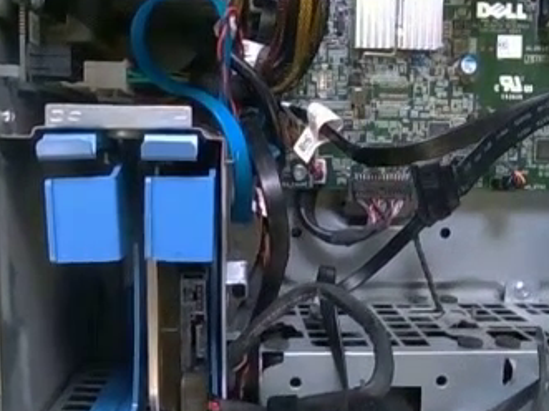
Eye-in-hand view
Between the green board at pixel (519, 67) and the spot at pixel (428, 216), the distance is 9.1 centimeters.
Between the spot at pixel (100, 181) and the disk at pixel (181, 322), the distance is 5.2 centimeters.
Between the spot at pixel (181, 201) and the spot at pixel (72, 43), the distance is 7.8 centimeters.
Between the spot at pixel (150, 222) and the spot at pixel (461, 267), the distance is 21.7 centimeters.
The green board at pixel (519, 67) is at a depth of 34.0 centimeters.
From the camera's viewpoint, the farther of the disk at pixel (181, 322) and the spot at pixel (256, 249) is the spot at pixel (256, 249).
